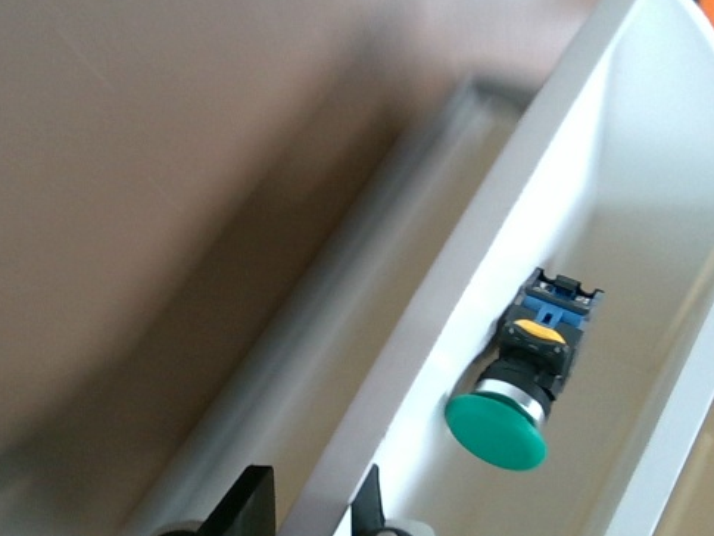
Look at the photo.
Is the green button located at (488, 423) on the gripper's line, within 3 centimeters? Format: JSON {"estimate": false}
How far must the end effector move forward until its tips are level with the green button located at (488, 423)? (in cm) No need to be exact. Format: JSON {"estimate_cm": 4}
